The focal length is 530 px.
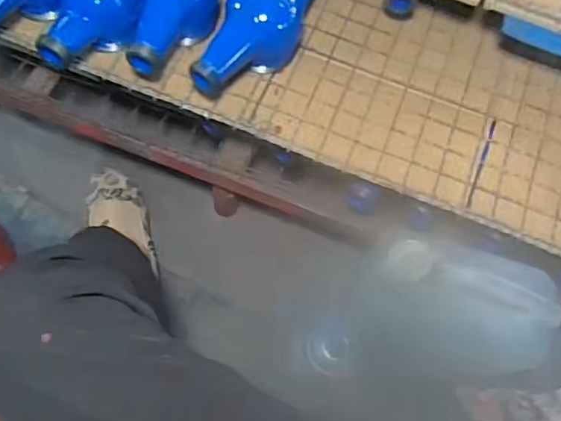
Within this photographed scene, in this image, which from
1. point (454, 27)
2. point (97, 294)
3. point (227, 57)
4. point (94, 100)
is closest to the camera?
point (97, 294)

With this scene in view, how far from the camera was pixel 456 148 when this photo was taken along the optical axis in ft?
2.140

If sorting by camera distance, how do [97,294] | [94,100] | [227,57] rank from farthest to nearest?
[94,100]
[227,57]
[97,294]

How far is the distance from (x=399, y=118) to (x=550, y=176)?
189mm

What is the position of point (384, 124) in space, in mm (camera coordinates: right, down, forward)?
(126, -104, 659)

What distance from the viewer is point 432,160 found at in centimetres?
64.1

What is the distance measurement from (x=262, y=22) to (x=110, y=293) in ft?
1.346

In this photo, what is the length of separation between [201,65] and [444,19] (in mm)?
348

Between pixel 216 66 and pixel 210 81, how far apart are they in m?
0.023

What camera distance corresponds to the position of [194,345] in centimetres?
75.8

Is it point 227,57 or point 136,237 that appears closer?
point 227,57

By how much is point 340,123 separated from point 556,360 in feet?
1.520

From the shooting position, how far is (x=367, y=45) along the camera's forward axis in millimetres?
708

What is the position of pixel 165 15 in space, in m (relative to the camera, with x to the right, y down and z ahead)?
(-0.134, -0.226, 0.630)

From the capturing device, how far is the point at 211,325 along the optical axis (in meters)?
0.768

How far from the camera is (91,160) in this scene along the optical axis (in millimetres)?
843

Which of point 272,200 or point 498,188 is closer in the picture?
point 498,188

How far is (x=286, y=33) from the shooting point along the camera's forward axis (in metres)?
0.646

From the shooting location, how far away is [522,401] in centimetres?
62.8

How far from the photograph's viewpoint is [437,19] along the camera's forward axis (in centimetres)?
73.1

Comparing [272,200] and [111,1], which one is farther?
[272,200]

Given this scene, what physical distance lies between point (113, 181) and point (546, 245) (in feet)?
1.901

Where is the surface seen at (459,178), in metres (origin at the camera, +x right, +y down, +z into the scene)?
(0.210, -0.037, 0.635)
